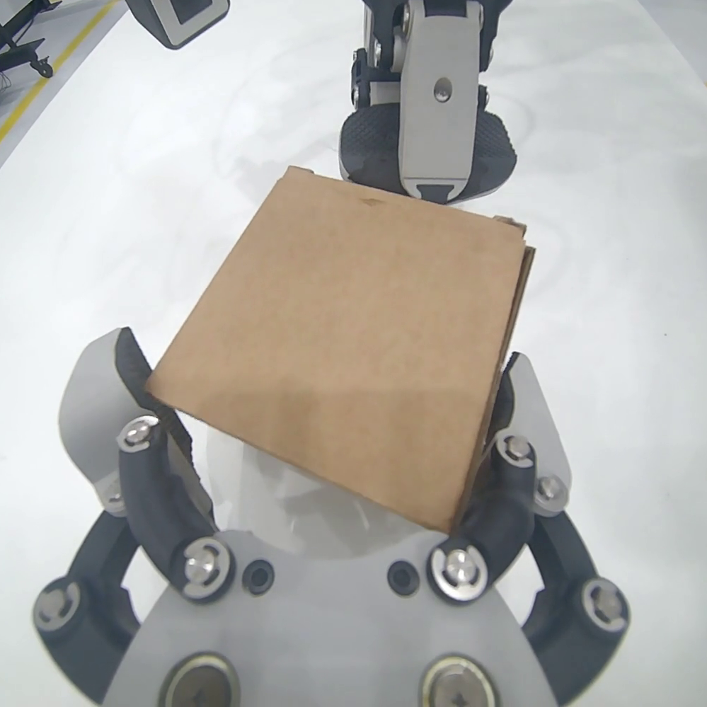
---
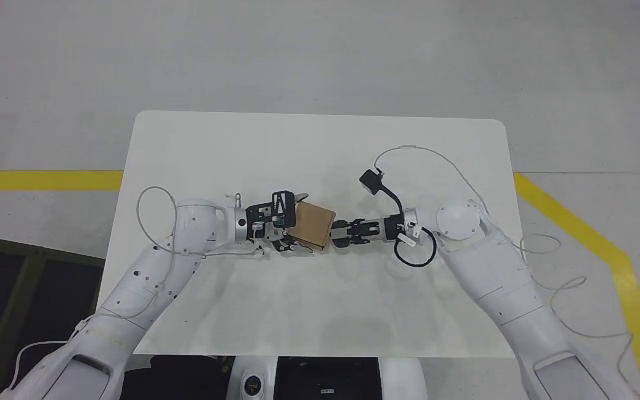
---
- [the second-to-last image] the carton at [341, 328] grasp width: 8.5 centimeters.
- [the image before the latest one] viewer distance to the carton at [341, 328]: 9.2 centimeters.
